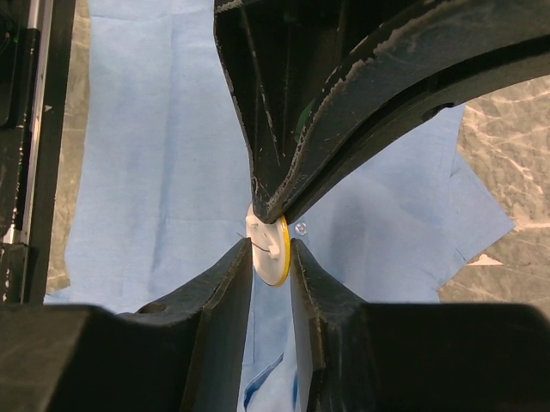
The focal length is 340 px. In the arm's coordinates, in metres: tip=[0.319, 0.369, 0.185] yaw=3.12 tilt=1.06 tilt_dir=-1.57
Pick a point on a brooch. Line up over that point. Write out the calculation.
Brooch: at (267, 245)
Where the gripper would land: (268, 245)
Gap right in the picture ≈ 0.000 m
Gap up in the picture ≈ 0.000 m
Picture right, in the arm's axes = (cos(yaw), sin(yaw)) = (cos(3.12), sin(3.12)) = (-1.000, 0.022)
Picture up, in the arm's axes = (-sin(yaw), cos(yaw)) = (-0.022, -1.000)
Move = gap right × picture right + gap up × picture up = 0.000 × (-1.000, 0.022) + 0.000 × (-0.022, -1.000) = (0.000, 0.000) m
New position = tip + move = (0.319, 0.369) + (0.000, 0.000) = (0.319, 0.369) m
Distance to move = √(0.000² + 0.000²) = 0.000 m
Lined up already (within 0.02 m)? 0.000 < 0.02, so yes
